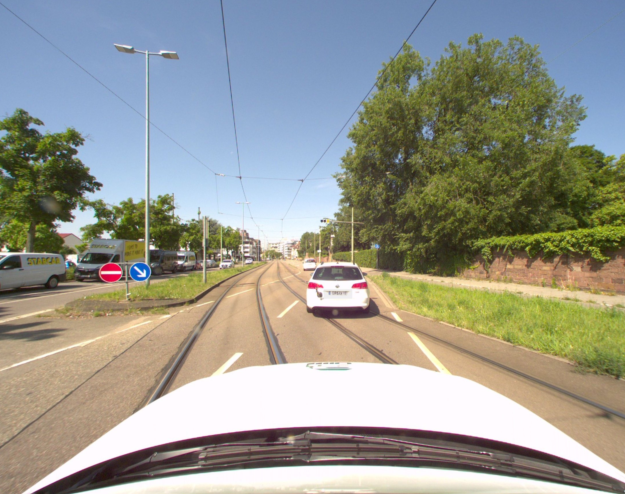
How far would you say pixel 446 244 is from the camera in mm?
18760

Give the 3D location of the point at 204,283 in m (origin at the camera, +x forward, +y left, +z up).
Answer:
(14.95, 5.67, -1.90)

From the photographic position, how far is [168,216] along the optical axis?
3473 cm

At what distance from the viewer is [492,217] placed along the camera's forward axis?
16117 mm

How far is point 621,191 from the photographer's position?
40.2m

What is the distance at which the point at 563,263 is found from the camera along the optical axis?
11.9m

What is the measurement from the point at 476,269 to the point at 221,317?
1620cm

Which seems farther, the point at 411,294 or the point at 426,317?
the point at 411,294

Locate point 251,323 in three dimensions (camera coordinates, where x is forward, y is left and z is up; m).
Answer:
(6.84, 1.48, -1.85)

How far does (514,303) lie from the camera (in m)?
7.57

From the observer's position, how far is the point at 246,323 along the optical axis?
267 inches

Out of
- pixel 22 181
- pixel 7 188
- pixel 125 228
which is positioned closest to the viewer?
pixel 22 181

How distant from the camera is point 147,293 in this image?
34.6ft

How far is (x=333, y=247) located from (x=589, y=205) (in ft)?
159

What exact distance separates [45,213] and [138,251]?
6.98 meters

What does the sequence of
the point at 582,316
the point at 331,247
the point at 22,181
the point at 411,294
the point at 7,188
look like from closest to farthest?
1. the point at 582,316
2. the point at 411,294
3. the point at 22,181
4. the point at 7,188
5. the point at 331,247

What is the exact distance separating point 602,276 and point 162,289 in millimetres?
17493

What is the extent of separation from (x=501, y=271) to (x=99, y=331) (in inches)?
702

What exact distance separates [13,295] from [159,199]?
23.1 meters

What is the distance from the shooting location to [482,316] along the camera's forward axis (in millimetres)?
6306

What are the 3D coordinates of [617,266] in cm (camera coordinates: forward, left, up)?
(985, -1136, -72)

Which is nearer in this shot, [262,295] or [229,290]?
[262,295]

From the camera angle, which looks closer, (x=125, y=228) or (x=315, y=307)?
(x=315, y=307)
